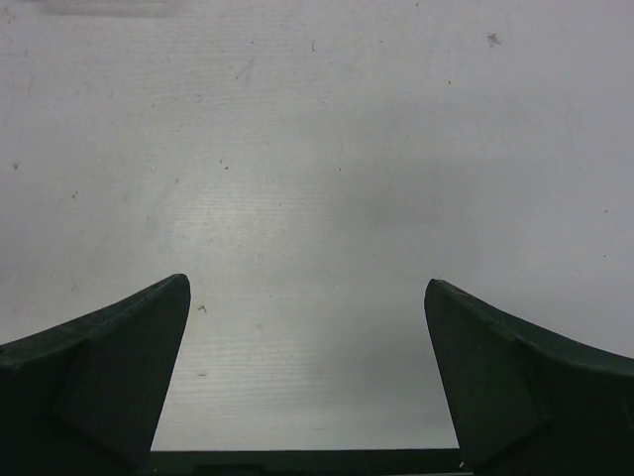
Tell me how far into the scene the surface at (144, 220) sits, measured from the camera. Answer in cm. Around 30.2 cm
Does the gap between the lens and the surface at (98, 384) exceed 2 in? Yes
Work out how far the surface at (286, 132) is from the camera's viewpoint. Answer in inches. Around 12.0 in
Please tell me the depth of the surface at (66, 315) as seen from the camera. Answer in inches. Around 11.7 in
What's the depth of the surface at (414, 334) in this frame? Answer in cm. Around 29.2 cm
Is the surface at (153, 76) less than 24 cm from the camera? No
